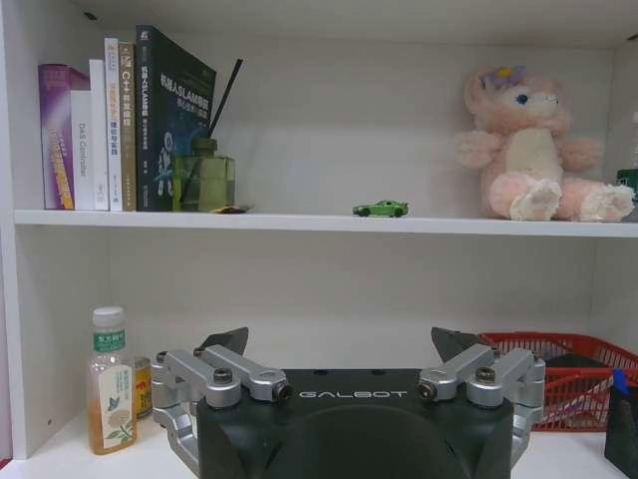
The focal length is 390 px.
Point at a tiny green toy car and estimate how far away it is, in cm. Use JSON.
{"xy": [384, 209], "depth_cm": 57.5}
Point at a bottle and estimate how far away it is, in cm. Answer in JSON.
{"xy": [110, 371], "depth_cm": 54.6}
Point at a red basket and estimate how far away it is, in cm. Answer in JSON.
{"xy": [576, 391], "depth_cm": 61.8}
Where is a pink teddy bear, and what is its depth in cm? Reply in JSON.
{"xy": [521, 150], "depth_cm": 64.0}
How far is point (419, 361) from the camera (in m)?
0.787
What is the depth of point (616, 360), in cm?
70.8
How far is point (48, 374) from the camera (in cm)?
58.4
